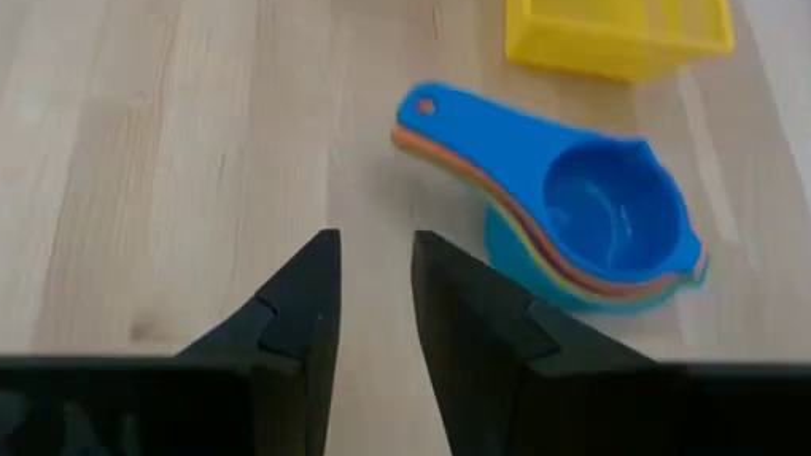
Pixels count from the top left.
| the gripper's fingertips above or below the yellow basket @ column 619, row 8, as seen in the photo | below |
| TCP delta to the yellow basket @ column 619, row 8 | 17.8 cm to the right, 3.9 cm up, 25.7 cm forward |
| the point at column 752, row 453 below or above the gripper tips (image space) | below |
